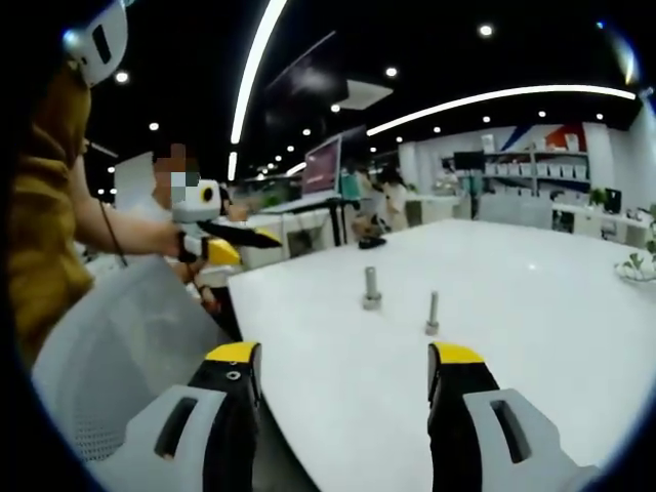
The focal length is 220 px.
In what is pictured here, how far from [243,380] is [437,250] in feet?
2.002

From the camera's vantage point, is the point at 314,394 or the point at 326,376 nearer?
the point at 314,394

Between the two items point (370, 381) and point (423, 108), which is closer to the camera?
point (370, 381)

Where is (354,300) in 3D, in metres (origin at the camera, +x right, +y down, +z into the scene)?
(0.033, 0.089, 0.375)

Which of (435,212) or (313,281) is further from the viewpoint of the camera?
(435,212)

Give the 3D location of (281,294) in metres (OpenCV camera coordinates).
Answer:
(-0.111, 0.091, 0.430)

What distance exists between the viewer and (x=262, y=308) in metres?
0.378

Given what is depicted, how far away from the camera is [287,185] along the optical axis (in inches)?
164.19

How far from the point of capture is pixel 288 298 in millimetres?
407

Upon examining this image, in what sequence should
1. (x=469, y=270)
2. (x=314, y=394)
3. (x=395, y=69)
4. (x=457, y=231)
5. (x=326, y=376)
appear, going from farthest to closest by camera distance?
(x=395, y=69) → (x=457, y=231) → (x=469, y=270) → (x=326, y=376) → (x=314, y=394)

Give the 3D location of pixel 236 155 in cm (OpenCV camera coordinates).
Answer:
(-206.3, -197.3, 388.2)

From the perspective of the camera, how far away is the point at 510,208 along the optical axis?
1048 millimetres

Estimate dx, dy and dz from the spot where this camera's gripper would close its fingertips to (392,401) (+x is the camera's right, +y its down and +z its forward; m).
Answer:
(0.049, 0.081, 0.038)

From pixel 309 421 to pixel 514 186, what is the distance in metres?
4.155

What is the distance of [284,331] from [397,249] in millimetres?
453

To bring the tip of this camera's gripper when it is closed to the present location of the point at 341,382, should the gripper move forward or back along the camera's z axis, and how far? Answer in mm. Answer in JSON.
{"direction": "forward", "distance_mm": 72}

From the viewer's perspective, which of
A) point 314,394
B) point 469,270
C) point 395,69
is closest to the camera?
point 314,394

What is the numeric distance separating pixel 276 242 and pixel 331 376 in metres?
0.201

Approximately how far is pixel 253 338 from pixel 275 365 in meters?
0.073

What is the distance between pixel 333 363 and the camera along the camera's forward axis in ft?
0.749

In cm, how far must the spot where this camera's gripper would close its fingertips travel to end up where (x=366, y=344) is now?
14.6

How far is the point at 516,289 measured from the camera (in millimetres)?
297

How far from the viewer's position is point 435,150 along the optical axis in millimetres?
3824

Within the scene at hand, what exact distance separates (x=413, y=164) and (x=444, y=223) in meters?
3.798

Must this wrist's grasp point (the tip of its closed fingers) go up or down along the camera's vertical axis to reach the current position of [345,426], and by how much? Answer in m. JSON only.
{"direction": "down", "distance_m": 0.092}

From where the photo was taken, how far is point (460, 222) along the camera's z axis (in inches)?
37.72

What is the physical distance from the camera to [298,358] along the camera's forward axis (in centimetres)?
24.2
